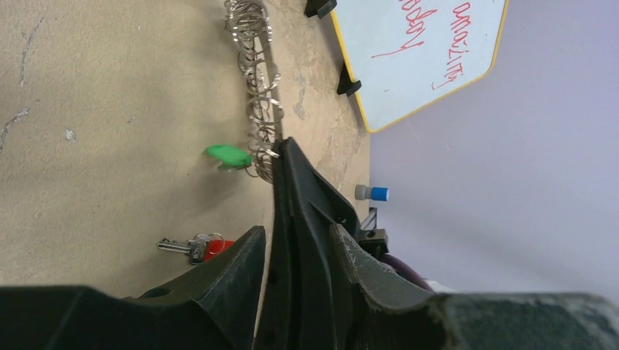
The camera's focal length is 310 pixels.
[request] How far away from the viewer does the surface at (21,152) sit?
[reply] 0.148 meters.
[request] How far away from the viewer does the surface at (347,124) sit?
[reply] 0.578 meters.
[request] How far away from the viewer does the surface at (574,286) sit?
[reply] 0.628 meters.
[request] How far away from the viewer does the surface at (197,283) sit?
[reply] 0.077 meters.
[request] How far away from the viewer does the surface at (217,335) sit?
[reply] 0.070 meters.
[request] How far away from the viewer does the surface at (304,252) sit?
[reply] 0.178 meters.
[request] Give me the range from the camera to the surface at (441,47).
[reply] 0.524 meters.
[request] What is the Euclidean distance between the surface at (21,152) and the surface at (197,283)?
[reply] 0.137 meters.
